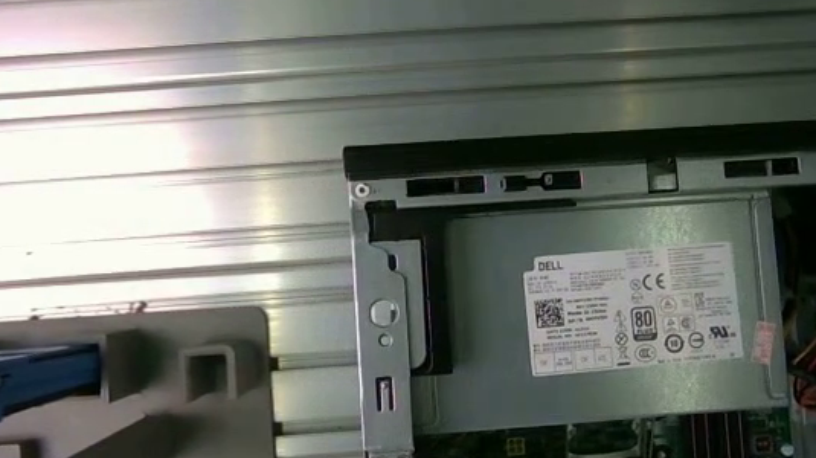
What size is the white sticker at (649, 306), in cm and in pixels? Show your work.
True span ≈ 7.7 cm
Edge pixels: (528, 317), (738, 299)
Span in pixels = √((738 − 528)² + (317 − 299)²) = 211 px
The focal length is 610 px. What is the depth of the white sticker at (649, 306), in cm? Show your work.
Distance = focal length × true span / span in pixels = 610 × 7.7 / 211 = 22.3 cm
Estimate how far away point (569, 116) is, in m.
0.38
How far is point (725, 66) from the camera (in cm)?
38.7
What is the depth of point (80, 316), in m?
0.37
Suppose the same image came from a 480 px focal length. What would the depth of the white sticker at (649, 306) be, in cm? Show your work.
Distance = focal length × true span / span in pixels = 480 × 7.7 / 211 = 17.5 cm
